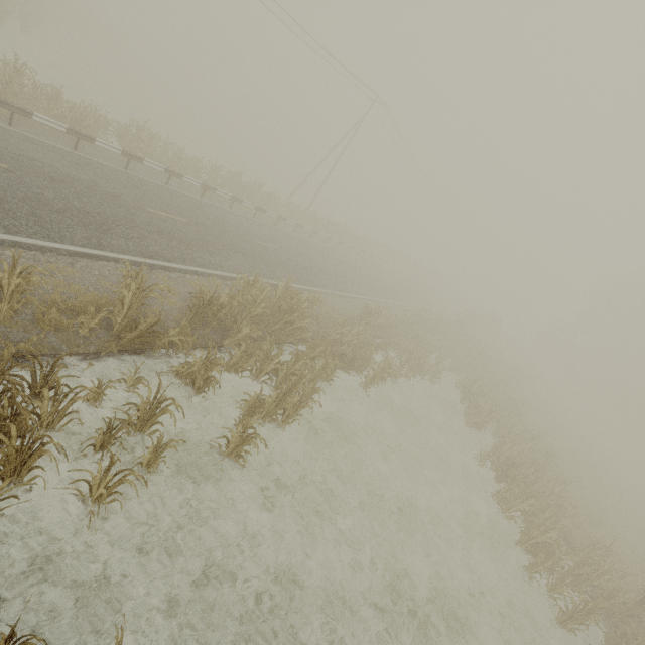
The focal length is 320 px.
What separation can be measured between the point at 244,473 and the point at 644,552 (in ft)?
75.1

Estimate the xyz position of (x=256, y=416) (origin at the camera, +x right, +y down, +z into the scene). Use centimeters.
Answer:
(-162, 231, 792)

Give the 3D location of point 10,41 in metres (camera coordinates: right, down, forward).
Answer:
(-20.54, -18.48, 21.23)

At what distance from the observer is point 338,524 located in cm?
841

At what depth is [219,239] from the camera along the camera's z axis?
15.0 metres

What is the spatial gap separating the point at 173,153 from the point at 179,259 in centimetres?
1366

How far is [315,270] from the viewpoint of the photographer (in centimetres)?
2036

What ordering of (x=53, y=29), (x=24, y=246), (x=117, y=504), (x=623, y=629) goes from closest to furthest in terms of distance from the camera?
(x=117, y=504), (x=24, y=246), (x=623, y=629), (x=53, y=29)

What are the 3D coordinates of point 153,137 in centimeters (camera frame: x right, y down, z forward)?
(-916, -1004, 1750)

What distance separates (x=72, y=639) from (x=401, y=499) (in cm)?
875

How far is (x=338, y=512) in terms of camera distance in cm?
870

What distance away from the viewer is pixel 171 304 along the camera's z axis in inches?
388

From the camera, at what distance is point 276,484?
8.23 metres

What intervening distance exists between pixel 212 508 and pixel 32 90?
19.4m

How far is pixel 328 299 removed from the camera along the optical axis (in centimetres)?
1841

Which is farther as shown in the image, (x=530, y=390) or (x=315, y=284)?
(x=530, y=390)

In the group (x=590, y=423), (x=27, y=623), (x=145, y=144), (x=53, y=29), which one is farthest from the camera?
(x=590, y=423)

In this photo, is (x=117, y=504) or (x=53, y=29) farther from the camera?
(x=53, y=29)

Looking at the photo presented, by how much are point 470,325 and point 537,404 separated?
31.0 feet

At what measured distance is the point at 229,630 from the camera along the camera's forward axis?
5.52 m

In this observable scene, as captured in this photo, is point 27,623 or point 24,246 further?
point 24,246
